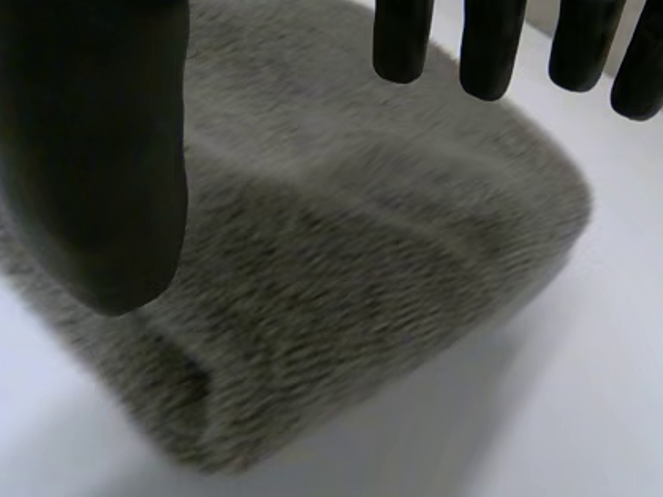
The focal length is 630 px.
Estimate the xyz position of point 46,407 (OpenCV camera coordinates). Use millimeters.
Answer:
(-86, 48, 197)

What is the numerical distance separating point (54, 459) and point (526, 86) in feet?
1.396

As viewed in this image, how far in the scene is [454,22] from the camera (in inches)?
21.32

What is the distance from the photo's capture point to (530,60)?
21.26 inches

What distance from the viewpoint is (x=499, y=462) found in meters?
0.216

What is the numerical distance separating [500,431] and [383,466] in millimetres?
49

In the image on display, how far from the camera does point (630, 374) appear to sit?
10.30 inches

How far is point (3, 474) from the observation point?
18.2cm

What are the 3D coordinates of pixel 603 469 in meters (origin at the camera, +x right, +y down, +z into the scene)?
(0.102, 0.083, 0.224)

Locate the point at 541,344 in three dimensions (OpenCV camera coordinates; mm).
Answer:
(90, 41, 260)

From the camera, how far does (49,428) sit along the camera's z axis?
193mm

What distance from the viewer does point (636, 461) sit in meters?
0.230

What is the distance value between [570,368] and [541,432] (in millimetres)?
39

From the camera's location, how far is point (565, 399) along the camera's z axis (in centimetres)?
24.2

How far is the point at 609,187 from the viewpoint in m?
0.392
